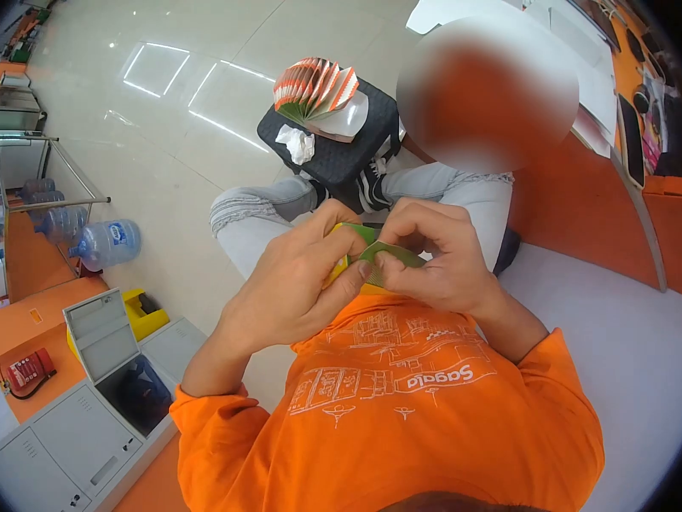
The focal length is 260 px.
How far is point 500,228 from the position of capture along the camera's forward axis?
488 mm

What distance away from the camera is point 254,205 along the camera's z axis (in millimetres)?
509

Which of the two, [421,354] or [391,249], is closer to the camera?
[391,249]

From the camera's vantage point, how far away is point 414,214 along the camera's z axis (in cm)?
18.3

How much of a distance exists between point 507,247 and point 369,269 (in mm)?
1019

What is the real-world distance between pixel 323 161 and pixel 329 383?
0.498m

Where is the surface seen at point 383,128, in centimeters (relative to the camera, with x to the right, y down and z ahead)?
(10.9, -31.7, 59.3)

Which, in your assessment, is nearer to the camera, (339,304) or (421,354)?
(339,304)

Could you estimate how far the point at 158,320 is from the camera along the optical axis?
1158 mm

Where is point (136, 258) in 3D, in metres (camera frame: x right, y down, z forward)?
(-1.199, 0.012, 1.197)

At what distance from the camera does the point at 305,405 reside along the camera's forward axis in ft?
0.773

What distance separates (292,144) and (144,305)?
1.333 meters

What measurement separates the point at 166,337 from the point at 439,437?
4.794ft

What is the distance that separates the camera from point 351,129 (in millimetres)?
544

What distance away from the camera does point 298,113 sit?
18.10 inches

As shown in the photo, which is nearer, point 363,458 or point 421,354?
point 363,458

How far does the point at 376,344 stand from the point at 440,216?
0.240 m

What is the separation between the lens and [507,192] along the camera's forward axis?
1.527 ft

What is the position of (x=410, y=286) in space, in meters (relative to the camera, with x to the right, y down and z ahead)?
(0.054, 0.023, 0.196)

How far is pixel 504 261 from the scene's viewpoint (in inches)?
38.99

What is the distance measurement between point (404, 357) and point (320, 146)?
510 millimetres
